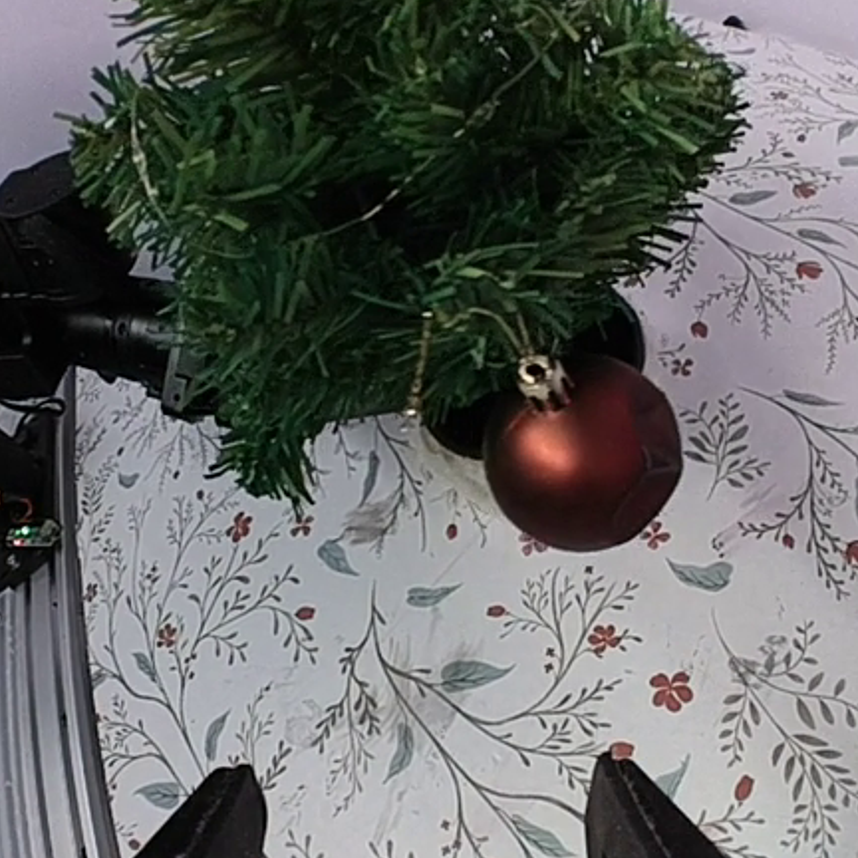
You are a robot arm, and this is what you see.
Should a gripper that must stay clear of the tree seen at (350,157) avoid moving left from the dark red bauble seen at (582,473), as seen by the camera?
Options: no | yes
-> yes
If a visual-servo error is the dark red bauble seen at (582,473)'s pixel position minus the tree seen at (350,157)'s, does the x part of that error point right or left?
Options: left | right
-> right
